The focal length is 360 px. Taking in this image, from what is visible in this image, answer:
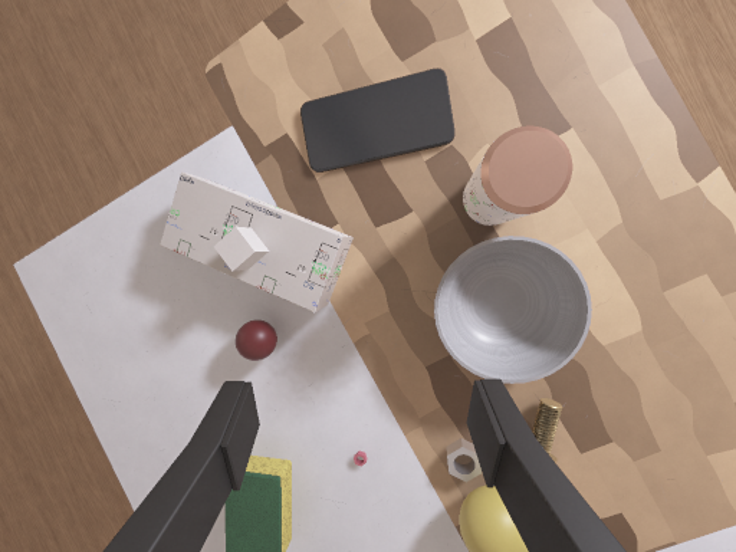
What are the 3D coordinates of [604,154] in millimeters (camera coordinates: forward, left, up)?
(326, -216, 111)

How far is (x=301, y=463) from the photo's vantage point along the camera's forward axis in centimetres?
40.6

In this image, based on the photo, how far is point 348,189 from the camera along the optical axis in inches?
14.54

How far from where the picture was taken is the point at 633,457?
0.344 meters

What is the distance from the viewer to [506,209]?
0.221 meters

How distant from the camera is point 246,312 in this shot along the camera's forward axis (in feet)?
1.317

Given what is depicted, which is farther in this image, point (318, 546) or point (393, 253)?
point (318, 546)

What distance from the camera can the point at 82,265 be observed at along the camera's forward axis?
43.4 centimetres

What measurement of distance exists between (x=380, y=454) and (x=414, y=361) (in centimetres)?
11.2

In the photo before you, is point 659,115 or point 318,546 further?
point 318,546

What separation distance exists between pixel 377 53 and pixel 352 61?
2.5cm

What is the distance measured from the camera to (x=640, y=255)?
328 mm

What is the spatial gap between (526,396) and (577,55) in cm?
32.3

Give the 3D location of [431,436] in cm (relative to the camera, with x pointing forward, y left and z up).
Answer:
(37.6, -6.8, -16.9)

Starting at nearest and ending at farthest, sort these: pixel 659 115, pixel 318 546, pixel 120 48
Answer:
pixel 659 115, pixel 318 546, pixel 120 48

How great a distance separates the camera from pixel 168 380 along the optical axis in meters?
0.427

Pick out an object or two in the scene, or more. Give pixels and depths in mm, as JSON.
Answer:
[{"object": "bowl", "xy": [512, 309], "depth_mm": 347}, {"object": "ball", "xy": [256, 339], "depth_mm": 358}, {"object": "nut", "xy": [459, 467], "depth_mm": 366}, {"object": "can", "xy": [518, 176], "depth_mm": 216}, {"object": "box", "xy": [288, 240], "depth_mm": 337}, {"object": "bolt", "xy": [546, 423], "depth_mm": 331}]

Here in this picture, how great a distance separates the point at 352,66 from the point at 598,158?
251 millimetres
